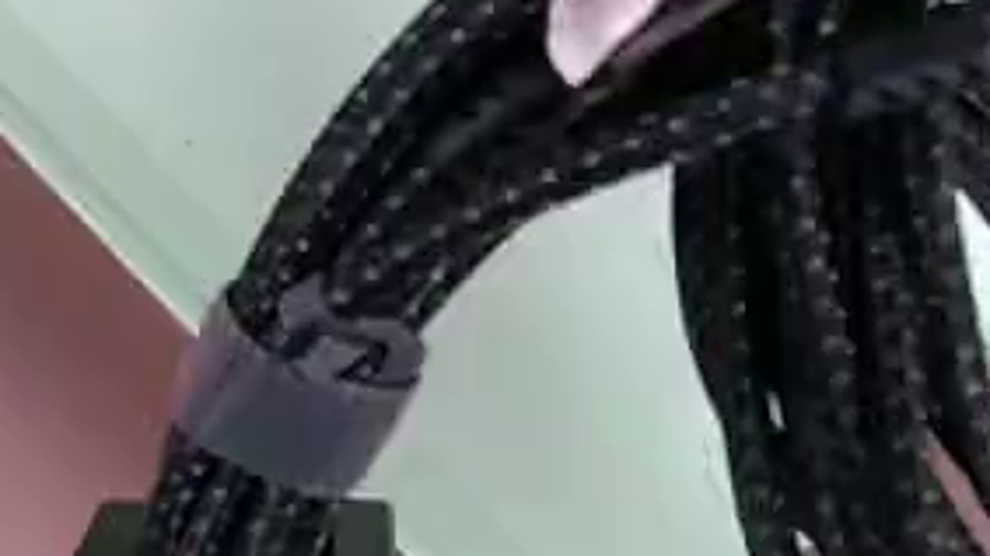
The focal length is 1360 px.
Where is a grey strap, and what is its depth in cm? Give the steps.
Position in the image: (299, 410)
Edge pixels: (198, 338), (392, 428)
Span in the image = sqrt((392 - 198)^2 + (428 - 338)^2) = 214 px
Physical span ≈ 2.0 cm
Distance = focal length * physical span / span in the image = 1360 * 2.0 / 214 = 12.7 cm
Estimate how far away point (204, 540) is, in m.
0.129
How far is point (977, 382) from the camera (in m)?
0.146
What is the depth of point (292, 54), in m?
0.408
